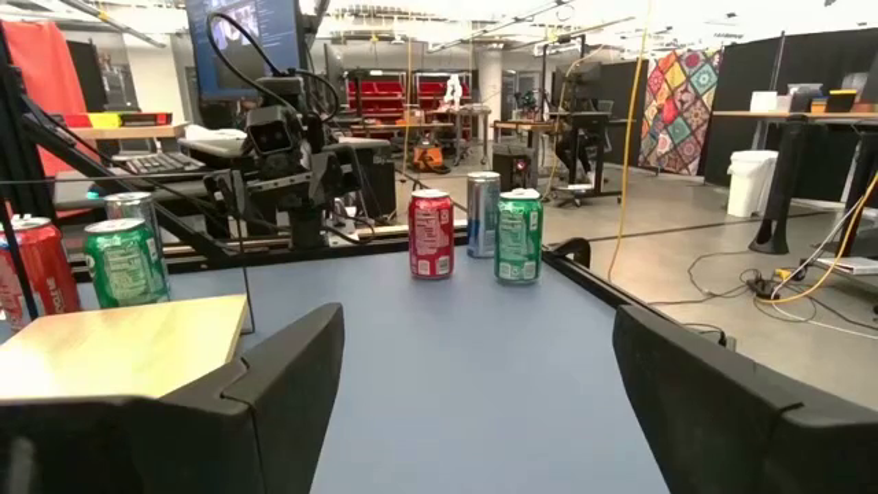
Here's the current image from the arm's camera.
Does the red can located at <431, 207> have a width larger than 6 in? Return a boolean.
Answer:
False
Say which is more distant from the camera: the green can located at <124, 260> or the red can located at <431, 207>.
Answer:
It would be the red can.
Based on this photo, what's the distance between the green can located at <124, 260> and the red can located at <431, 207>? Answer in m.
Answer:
The distance is about 0.365 m.
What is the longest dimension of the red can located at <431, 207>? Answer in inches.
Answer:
I make the red can located at <431, 207> about 5.0 in.
